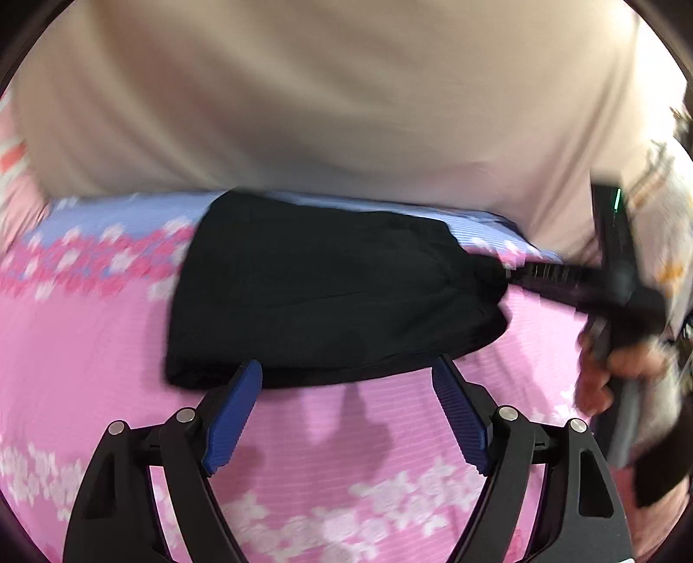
Query: camera to the point at [144, 344] distance pls
Give it in cm.
Result: approximately 18.3 cm
Query: More than 80 cm between the camera and the point at [246, 179]?
Result: no
Query: Any idea how far the point at [144, 344] is from the point at [543, 469]? Give it in cm.
Result: approximately 41.7 cm
Query: how far away is the point at [408, 207] from the camera in this shot
Give it in cm.
Result: approximately 44.9 cm
